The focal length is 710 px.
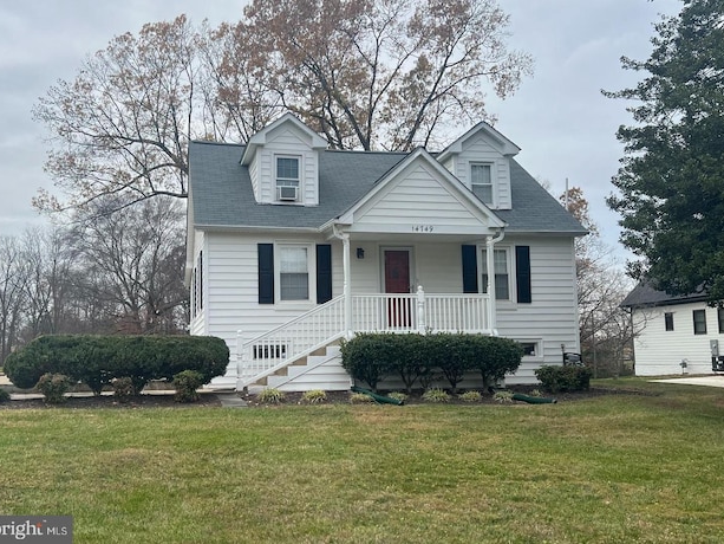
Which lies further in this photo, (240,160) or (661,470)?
(240,160)

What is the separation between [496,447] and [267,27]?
2453 cm

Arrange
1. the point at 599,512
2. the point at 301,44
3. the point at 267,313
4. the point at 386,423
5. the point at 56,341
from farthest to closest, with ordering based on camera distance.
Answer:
the point at 301,44
the point at 267,313
the point at 56,341
the point at 386,423
the point at 599,512

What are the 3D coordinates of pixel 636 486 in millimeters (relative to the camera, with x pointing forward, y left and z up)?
(7021, -2706, -2117)

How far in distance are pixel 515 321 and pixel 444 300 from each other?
2.64m

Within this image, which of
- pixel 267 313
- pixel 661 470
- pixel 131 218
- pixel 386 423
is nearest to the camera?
pixel 661 470

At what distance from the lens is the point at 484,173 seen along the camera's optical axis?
1850 cm

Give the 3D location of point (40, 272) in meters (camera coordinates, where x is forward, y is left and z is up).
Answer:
(43.17, 19.49, -0.04)

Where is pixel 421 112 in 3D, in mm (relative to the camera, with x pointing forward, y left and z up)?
(30342, -2521, 6777)

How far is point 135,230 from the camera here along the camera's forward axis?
36323 mm

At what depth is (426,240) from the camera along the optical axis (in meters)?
17.0

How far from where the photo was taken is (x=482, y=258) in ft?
57.6

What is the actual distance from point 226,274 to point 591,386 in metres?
8.99

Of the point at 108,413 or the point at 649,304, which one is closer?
the point at 108,413

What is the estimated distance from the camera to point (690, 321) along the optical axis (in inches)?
1176

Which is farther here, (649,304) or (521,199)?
(649,304)

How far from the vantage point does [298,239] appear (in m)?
16.6

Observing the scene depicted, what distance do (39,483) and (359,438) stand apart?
3840 mm

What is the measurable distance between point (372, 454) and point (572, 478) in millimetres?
2197

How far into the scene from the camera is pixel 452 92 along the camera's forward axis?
101ft

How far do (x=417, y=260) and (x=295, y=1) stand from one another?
1636 cm

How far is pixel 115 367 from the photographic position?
12.6 meters

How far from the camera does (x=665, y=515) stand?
20.1ft
